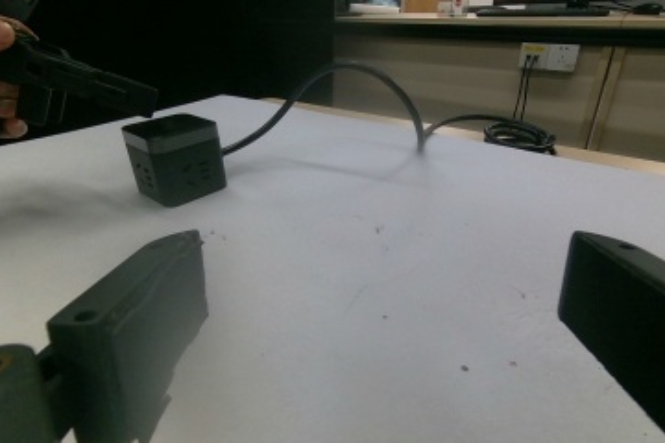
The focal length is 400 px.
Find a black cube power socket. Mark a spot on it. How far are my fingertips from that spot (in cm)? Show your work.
Where the fingertips would meet: at (376, 244), depth ≈ 11.2 cm
Black cube power socket: at (172, 143), depth ≈ 29.9 cm
Forward = object depth − fingertip depth = 29.9 − 11.2 = 18.7 cm
Right of the fingertips ≈ -13.7 cm
Down from the fingertips ≈ -6.5 cm
Total distance = √(forward² + right² + down²) = √(18.7² + (-13.7)² + (-6.5)²) = 24.1 cm
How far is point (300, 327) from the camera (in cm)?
19.9
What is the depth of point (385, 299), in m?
0.215
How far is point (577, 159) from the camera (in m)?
0.413
